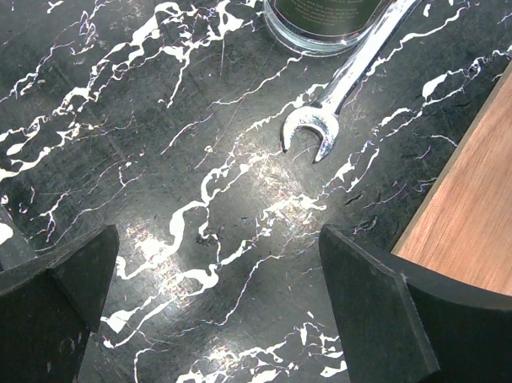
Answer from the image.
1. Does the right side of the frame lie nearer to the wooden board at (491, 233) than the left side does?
yes
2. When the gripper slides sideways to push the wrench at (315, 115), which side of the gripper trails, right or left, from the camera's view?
left
